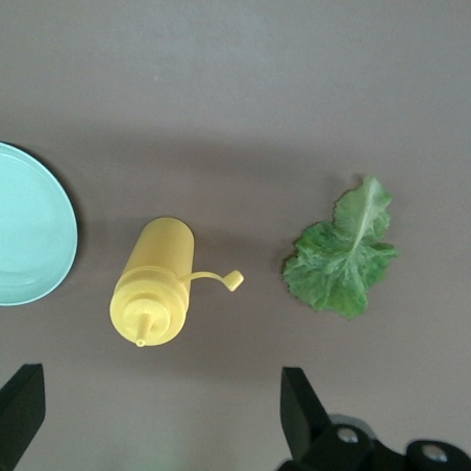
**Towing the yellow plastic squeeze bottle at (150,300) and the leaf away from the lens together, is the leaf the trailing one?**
no

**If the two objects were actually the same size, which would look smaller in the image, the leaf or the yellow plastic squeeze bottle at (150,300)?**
the leaf

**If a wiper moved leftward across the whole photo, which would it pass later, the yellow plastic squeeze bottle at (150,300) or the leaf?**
the yellow plastic squeeze bottle

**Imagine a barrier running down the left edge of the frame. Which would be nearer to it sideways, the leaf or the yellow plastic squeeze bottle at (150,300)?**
the yellow plastic squeeze bottle

